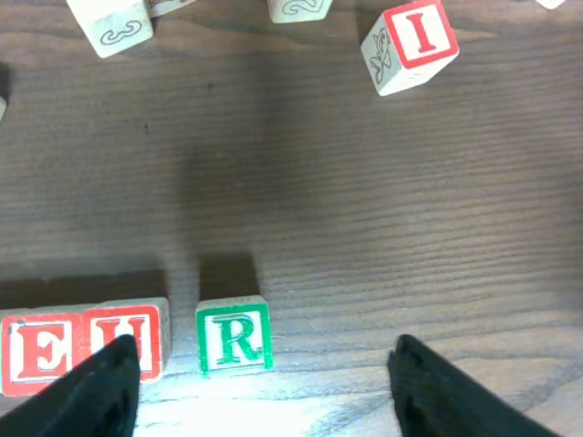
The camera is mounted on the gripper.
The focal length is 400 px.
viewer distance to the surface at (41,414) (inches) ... 2.3
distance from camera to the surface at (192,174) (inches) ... 7.5
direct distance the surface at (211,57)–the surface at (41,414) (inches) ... 7.0
